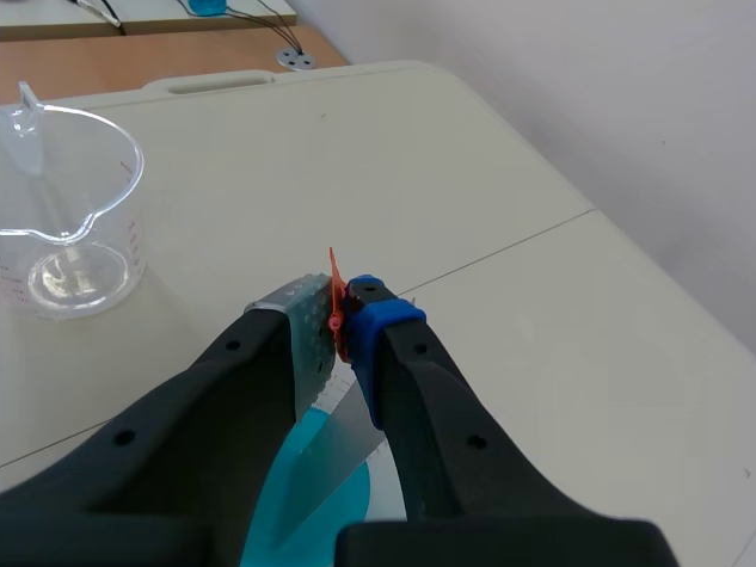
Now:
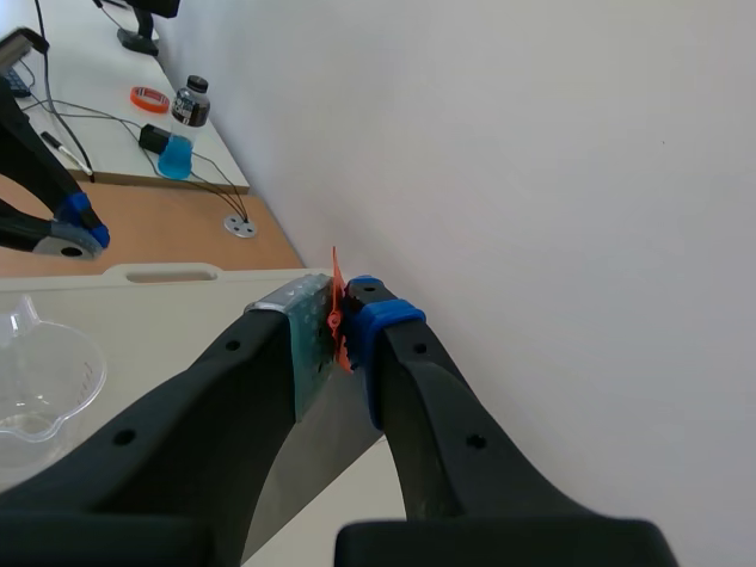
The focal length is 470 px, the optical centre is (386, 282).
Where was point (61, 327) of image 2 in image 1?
[73, 113]
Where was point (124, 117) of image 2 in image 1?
out of view
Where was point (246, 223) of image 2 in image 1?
[301, 55]
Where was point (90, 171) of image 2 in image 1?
[117, 22]
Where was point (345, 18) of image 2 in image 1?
out of view
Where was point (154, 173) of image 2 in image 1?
[187, 14]
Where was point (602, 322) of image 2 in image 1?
out of view
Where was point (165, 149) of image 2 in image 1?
out of view
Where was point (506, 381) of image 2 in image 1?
[656, 168]
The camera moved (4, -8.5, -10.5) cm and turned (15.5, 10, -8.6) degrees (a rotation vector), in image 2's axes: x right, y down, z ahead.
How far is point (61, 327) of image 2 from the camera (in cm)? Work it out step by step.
Match in image 1: (73, 113)
Lens distortion: small
Corrected for the turn = (73, 113) rotated by (-15.5, -10, 8.6) degrees = (-8, 181)
Disparity in y = 181 - 327 = -146 px
Pixels from centre = 181 - 282 = -101 px
Depth = (focal length * move down - pixels from centre * move ahead) / disparity = (470 * (-8.5) - (-101) * (-10.5)) / (-146) = (-3995 - 1060.5) / (-146) = -5055.5 / (-146) = 34.6 cm
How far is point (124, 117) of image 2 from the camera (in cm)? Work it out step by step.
Match in image 1: out of view, so can't triangulate
Estimated depth ≈ 109.4 cm
